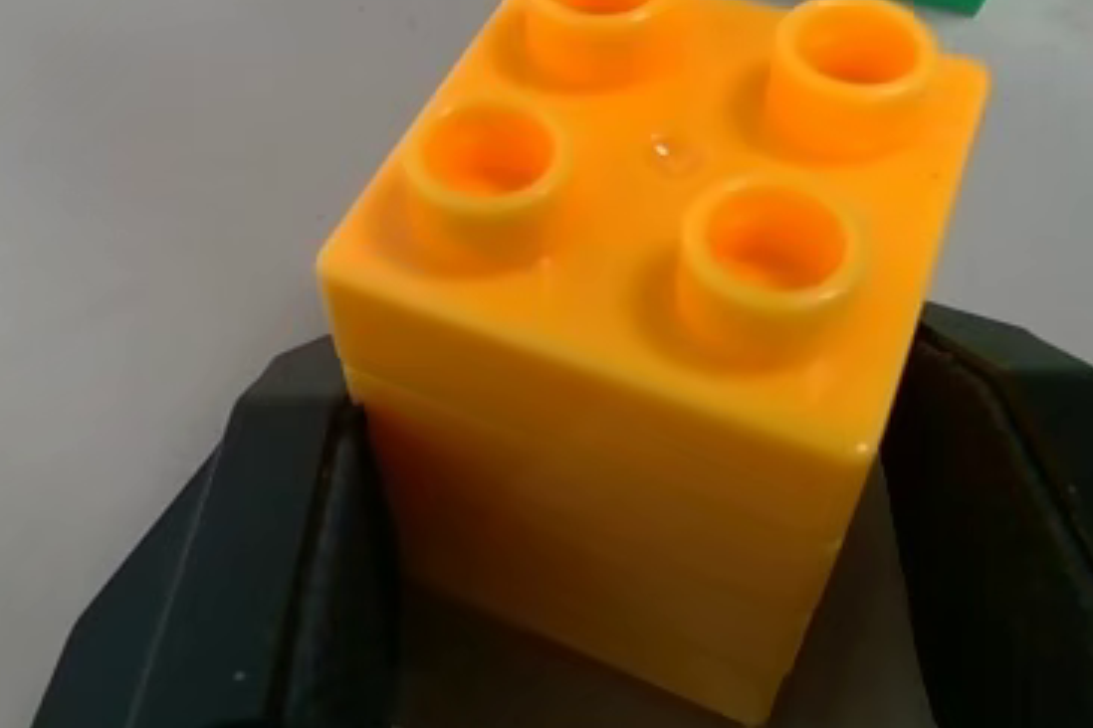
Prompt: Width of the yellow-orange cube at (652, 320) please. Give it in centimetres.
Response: 3.4 cm

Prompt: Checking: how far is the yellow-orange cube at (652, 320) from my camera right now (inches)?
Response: 2.7 in

